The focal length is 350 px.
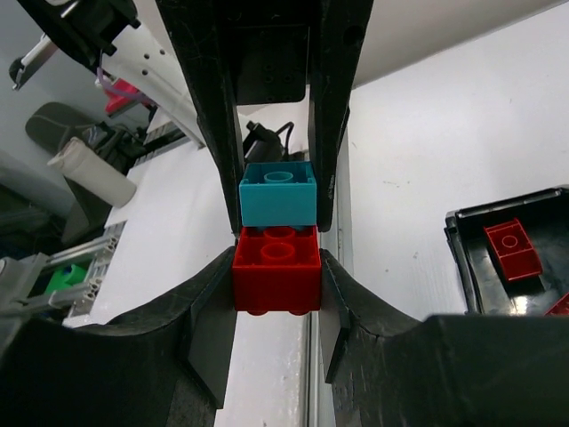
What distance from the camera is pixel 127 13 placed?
0.405 metres

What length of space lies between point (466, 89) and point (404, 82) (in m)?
0.119

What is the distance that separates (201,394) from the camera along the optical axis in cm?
8.6

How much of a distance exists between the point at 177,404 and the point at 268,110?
2.546 ft

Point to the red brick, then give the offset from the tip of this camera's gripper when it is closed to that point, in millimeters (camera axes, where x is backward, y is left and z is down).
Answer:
[277, 271], offset (27, -1, 2)

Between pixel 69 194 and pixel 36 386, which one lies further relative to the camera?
pixel 69 194

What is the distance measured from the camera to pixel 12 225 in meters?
2.704

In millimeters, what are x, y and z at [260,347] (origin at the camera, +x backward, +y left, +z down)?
(-467, 42, 183)

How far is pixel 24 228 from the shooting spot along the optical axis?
9.100 ft

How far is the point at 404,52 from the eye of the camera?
0.679m

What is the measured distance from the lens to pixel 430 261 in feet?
1.377

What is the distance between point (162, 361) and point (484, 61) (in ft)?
2.149

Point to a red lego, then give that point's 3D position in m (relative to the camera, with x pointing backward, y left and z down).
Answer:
(512,248), at (-0.340, -0.216, 0.037)

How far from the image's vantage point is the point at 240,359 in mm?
473

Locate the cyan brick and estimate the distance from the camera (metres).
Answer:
[278, 197], 0.144 metres

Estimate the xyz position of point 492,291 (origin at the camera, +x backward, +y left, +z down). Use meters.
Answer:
(-0.364, -0.211, 0.085)

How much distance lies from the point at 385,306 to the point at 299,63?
132 millimetres

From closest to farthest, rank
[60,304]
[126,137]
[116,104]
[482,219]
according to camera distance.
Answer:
1. [482,219]
2. [60,304]
3. [116,104]
4. [126,137]

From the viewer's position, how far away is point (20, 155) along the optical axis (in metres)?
2.447
